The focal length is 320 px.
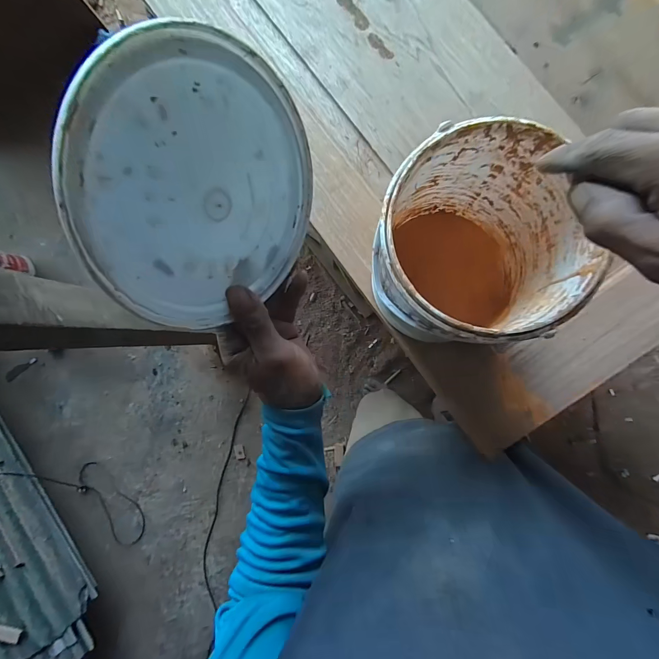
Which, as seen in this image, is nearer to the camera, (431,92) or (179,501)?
(431,92)

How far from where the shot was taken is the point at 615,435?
4.224 feet

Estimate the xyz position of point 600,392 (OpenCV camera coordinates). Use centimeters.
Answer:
(106.2, 24.8, 126.7)

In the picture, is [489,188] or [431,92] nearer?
[489,188]

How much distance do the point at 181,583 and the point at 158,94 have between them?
189.8cm

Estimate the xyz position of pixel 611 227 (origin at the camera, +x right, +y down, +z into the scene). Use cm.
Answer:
(14.9, -5.4, 17.1)

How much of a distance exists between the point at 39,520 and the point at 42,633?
42.2 centimetres

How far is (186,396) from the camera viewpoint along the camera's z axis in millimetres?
1456

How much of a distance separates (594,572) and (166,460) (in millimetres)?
1609

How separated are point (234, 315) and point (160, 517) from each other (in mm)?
1648

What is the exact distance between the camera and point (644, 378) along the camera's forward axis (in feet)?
4.353

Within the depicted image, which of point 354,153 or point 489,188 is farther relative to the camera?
point 354,153

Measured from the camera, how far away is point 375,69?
48.3 centimetres

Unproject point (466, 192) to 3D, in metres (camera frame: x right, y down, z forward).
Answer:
(0.160, -0.160, 0.381)

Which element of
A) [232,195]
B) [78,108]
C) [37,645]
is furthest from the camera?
[37,645]

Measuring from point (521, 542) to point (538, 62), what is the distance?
602 mm

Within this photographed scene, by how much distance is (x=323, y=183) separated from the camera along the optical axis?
47.4 cm

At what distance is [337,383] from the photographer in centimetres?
134.0

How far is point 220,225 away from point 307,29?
468 mm

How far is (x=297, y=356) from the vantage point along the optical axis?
0.266 meters

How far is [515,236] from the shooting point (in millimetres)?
389

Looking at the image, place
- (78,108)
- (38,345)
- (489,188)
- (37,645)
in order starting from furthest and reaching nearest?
1. (37,645)
2. (38,345)
3. (489,188)
4. (78,108)

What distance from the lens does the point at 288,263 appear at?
0.292m
